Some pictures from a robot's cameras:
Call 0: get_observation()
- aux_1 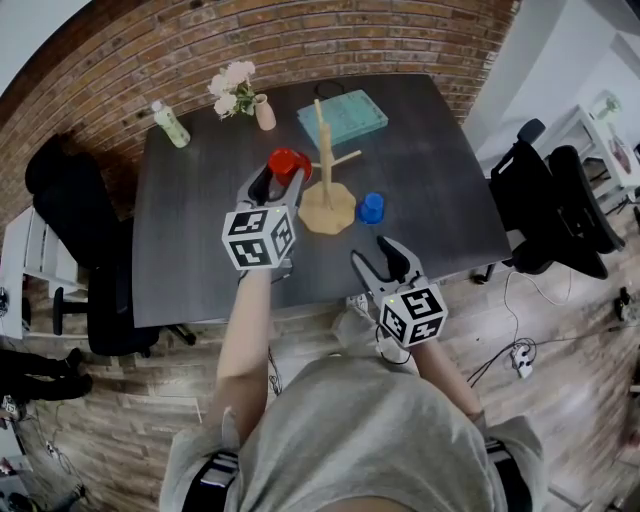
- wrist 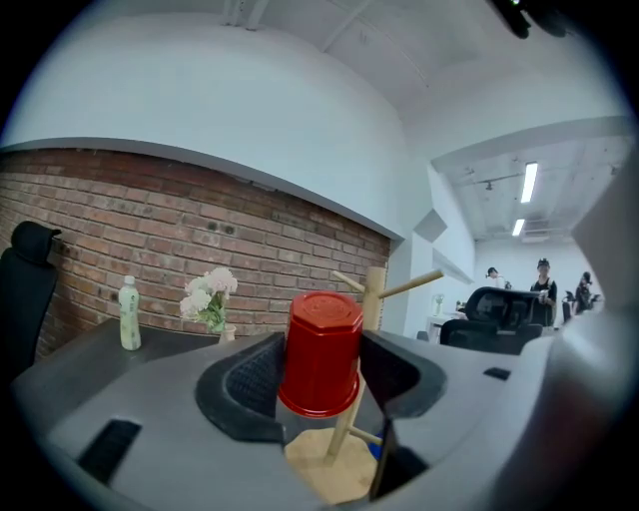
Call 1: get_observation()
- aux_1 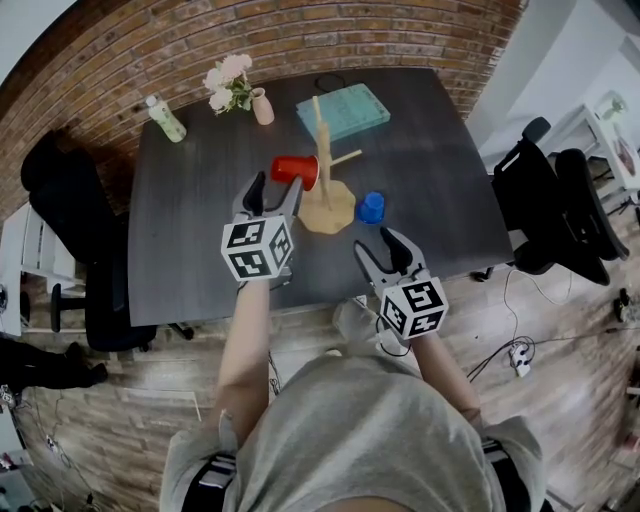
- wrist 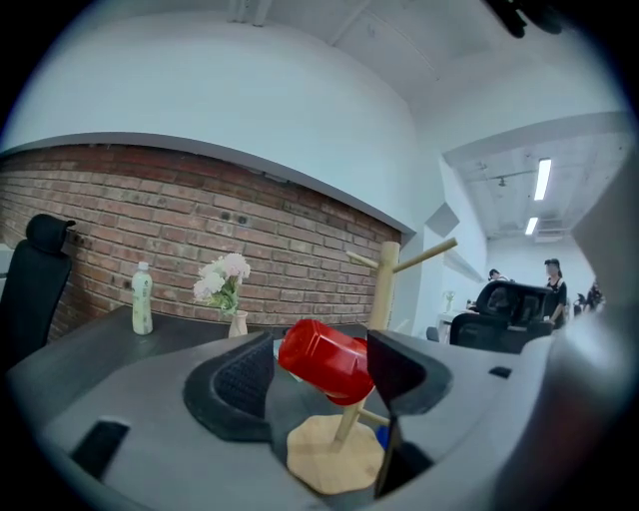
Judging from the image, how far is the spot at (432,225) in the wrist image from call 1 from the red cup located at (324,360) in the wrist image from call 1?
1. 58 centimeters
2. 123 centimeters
2. 123 centimeters
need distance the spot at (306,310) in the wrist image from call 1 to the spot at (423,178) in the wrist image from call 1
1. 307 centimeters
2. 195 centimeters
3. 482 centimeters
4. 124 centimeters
4. 124 centimeters
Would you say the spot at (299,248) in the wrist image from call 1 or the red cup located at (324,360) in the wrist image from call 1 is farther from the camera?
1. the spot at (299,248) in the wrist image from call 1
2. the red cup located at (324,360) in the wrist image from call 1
1. the spot at (299,248) in the wrist image from call 1
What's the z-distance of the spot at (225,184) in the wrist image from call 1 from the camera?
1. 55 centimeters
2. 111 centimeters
1. 55 centimeters
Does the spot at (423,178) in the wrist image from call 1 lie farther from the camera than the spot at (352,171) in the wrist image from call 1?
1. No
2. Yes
2. Yes
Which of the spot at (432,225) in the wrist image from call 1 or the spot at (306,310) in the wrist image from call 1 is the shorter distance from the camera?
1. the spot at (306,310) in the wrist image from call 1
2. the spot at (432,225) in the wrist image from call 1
1. the spot at (306,310) in the wrist image from call 1
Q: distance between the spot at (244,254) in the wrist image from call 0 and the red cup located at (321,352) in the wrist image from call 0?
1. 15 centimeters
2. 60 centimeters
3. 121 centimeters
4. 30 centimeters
2. 60 centimeters
